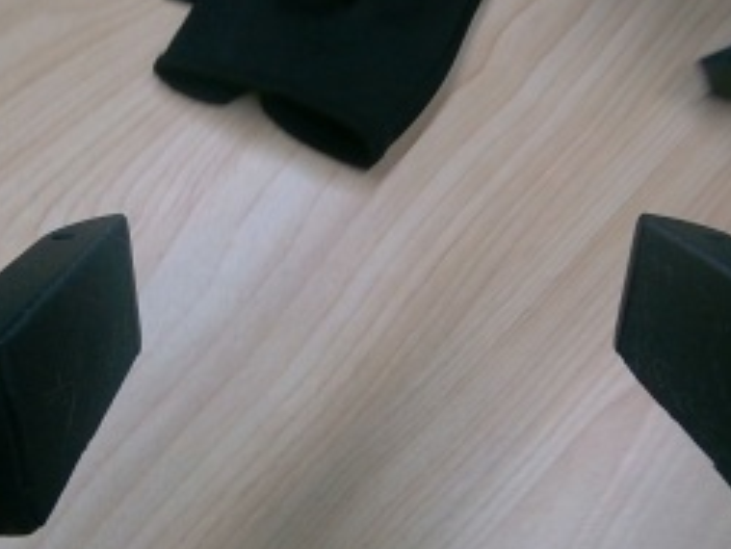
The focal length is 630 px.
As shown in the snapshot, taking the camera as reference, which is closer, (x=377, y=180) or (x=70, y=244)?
(x=70, y=244)

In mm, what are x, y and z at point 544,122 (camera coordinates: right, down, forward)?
(64, -54, 226)

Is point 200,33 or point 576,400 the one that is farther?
point 200,33

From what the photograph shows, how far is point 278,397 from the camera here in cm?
17.1

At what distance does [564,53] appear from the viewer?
0.243m

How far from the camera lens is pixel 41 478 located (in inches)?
2.94

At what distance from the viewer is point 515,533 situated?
163mm

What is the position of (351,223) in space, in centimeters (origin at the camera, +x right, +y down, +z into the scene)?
(-0.5, -1.6, 19.7)

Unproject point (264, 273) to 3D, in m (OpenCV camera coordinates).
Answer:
(-0.030, 0.000, 0.186)

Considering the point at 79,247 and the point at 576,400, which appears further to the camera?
the point at 576,400

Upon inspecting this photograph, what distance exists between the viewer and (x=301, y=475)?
0.162 meters

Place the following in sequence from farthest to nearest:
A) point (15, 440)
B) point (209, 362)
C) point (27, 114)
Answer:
point (27, 114)
point (209, 362)
point (15, 440)

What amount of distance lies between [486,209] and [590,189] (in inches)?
1.52

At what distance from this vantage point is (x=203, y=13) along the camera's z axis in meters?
0.218

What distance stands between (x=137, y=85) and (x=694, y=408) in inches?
7.67

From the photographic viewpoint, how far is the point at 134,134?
203 millimetres

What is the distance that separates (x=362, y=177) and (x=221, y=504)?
0.108 metres

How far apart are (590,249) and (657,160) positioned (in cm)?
4.9

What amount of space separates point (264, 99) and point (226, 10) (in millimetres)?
38

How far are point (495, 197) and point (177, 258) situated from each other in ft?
0.340

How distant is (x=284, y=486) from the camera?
16.1 cm

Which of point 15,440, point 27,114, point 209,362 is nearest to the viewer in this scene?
point 15,440

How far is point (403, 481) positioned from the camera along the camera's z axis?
165mm
